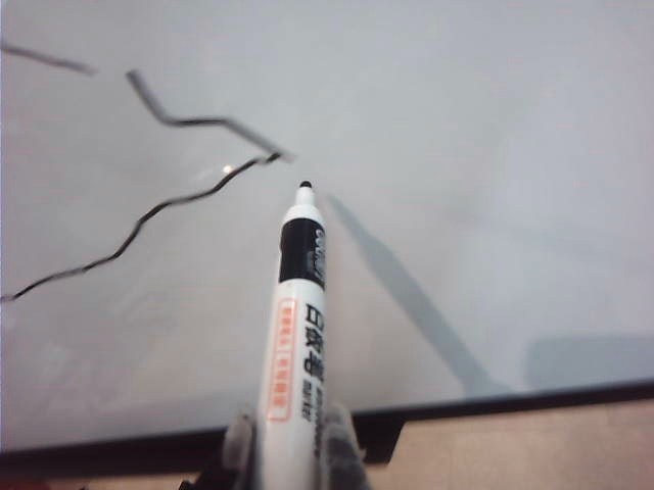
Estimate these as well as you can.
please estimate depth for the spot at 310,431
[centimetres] Looks like 9.1 cm.
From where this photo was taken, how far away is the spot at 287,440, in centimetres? I'd say 8.9 cm.
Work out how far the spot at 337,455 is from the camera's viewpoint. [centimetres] The spot at 337,455 sits about 8.3 cm away.
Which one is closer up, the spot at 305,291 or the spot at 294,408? That would be the spot at 294,408.
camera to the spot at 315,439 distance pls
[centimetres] That's 8.9 cm.
